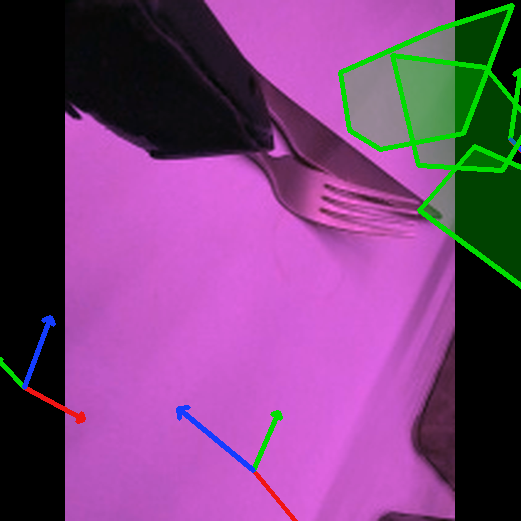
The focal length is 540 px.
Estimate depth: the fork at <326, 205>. 223mm
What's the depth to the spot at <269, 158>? 209mm
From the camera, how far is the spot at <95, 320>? 152mm
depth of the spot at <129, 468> 146mm
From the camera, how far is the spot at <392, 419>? 220mm
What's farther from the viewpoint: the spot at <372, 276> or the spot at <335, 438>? the spot at <372, 276>
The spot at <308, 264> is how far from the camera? 212mm
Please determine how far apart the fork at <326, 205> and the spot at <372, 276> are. 39mm
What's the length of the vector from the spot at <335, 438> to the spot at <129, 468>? 85mm
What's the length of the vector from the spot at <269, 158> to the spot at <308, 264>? 42mm
